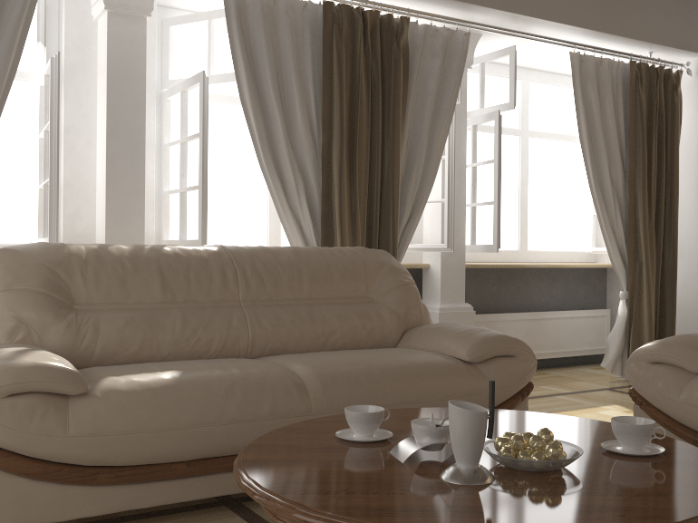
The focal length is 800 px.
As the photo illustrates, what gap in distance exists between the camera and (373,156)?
4.42 meters

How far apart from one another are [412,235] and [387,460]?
283 cm

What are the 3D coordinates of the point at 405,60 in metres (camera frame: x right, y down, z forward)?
(0.32, -1.13, 4.49)

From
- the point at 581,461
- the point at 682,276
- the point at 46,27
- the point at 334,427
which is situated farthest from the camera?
the point at 682,276

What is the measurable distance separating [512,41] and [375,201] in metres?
1.78

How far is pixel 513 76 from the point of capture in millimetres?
5175

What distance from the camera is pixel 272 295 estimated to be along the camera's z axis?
3324 mm

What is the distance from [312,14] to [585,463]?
3.09 m

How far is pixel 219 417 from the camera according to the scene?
2550 mm

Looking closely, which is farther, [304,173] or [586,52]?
[586,52]

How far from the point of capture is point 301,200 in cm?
424

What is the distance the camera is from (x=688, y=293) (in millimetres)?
5804

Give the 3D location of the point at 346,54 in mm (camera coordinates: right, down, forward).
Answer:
(-12, -1108, 4301)

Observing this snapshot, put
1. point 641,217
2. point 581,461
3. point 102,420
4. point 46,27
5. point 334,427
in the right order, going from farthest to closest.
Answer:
point 641,217
point 46,27
point 102,420
point 334,427
point 581,461

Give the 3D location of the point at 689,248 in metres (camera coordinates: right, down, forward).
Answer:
(2.48, -0.09, 5.80)

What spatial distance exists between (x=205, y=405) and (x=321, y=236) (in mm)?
1827

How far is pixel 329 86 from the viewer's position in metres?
4.25

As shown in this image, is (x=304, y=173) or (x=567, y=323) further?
(x=567, y=323)

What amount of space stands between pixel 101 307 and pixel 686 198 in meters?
4.46

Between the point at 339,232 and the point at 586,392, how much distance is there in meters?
2.04

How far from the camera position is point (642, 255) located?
545 centimetres

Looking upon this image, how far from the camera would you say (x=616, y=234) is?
5482mm

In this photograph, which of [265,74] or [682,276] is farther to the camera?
[682,276]
